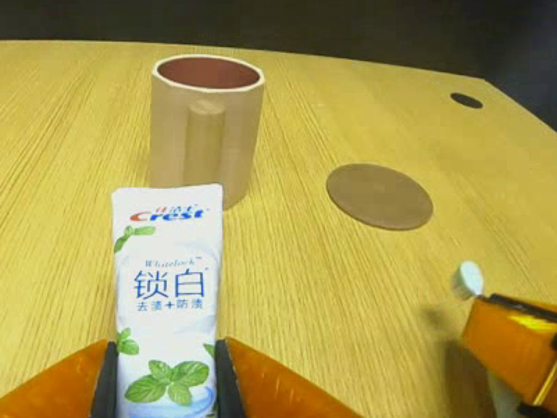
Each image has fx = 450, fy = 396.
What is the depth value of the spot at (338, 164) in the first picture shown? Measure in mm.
392 millimeters
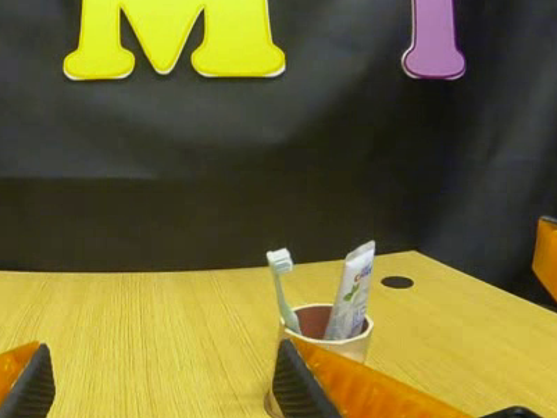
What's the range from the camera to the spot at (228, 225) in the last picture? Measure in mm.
698 millimeters
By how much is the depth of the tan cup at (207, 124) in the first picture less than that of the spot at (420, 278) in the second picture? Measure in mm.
411 millimeters
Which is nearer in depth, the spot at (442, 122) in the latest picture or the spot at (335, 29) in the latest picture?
The spot at (335, 29) in the latest picture
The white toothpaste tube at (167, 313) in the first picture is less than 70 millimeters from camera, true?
No
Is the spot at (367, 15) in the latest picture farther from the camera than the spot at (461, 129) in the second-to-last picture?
Yes
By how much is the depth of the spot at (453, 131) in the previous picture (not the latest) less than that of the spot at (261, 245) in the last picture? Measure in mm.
215 millimeters
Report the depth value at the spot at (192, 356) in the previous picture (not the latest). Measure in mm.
125 millimeters
